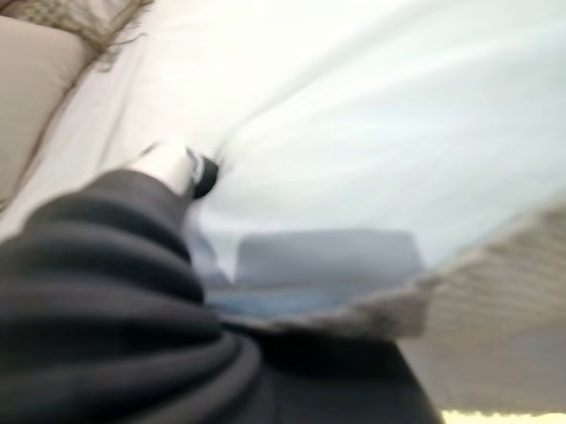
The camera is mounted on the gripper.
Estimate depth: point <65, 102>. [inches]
28.9 inches
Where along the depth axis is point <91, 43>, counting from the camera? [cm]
83.1 centimetres
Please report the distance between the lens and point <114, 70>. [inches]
28.1 inches
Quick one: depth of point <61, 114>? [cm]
71.1 centimetres
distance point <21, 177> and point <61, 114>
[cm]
20.8 centimetres
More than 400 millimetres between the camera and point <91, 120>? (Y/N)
Y
